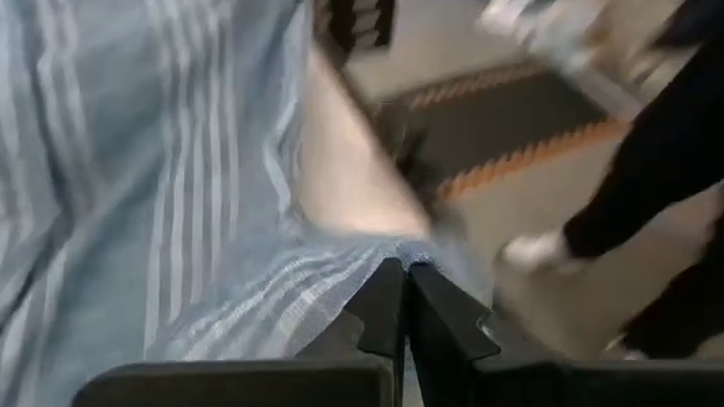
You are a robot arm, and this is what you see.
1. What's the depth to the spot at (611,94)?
About 71.9 in.
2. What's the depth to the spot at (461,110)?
About 67.3 in.
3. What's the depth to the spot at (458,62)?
About 75.4 in.
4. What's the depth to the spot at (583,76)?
About 74.8 in.
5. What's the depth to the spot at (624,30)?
About 71.8 in.
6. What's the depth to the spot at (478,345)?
About 2.4 in.
